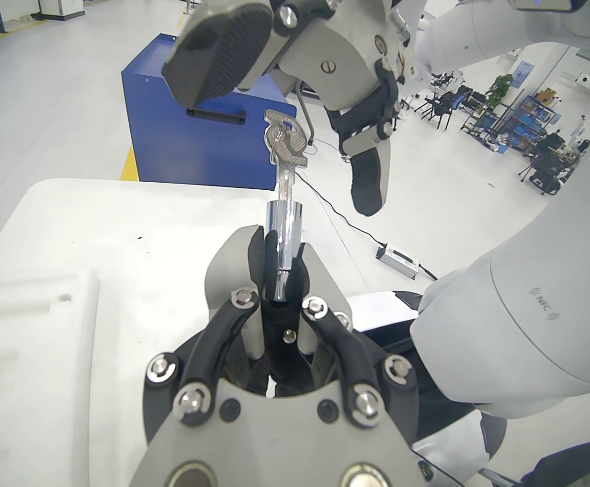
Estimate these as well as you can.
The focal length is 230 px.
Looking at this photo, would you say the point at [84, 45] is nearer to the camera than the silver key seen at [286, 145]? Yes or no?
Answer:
no
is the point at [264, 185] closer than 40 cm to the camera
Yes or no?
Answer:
no
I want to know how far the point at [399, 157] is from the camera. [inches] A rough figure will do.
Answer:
The estimated depth of the point at [399, 157] from the camera is 125 in.
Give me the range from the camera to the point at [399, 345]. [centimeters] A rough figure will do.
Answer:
The distance from the camera to the point at [399, 345] is 75 cm.
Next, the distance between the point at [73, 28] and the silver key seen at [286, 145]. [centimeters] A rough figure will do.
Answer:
The point at [73, 28] and the silver key seen at [286, 145] are 595 cm apart.
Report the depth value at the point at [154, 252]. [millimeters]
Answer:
The camera is separated from the point at [154, 252] by 420 mm.
